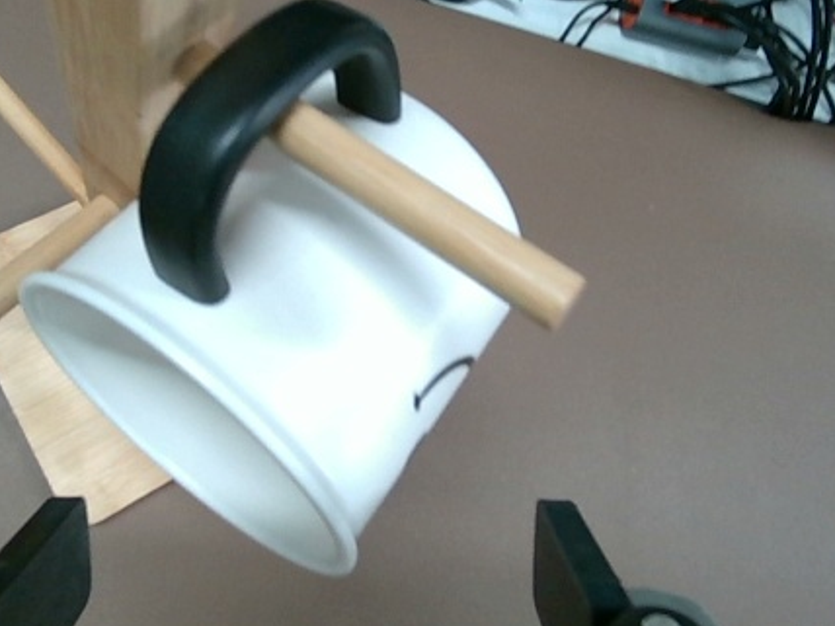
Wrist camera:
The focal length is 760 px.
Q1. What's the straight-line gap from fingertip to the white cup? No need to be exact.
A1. Roughly 5 cm.

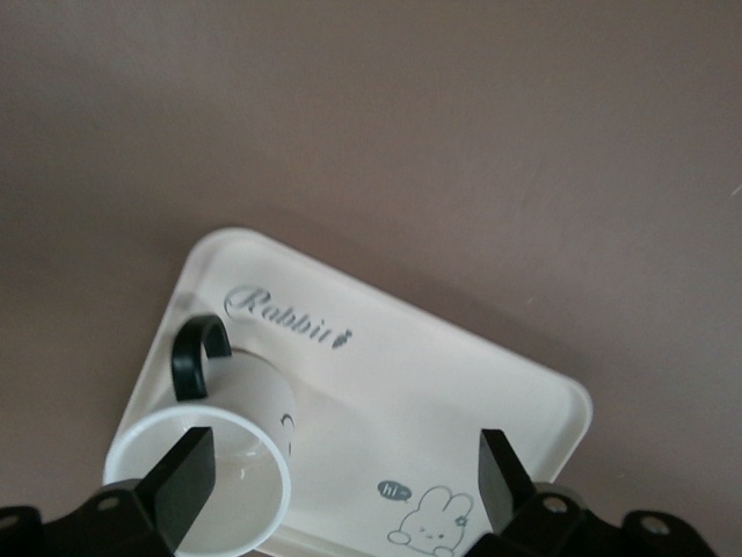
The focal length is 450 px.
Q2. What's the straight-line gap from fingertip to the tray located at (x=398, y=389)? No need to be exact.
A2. Roughly 16 cm.

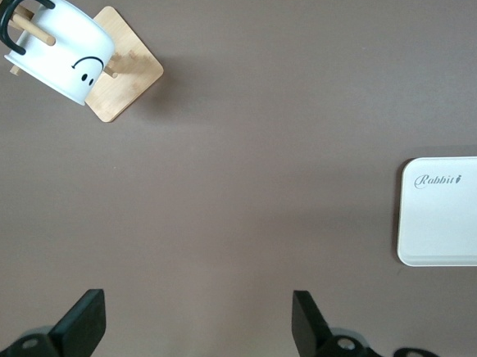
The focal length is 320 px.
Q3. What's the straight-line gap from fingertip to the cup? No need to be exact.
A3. Roughly 31 cm.

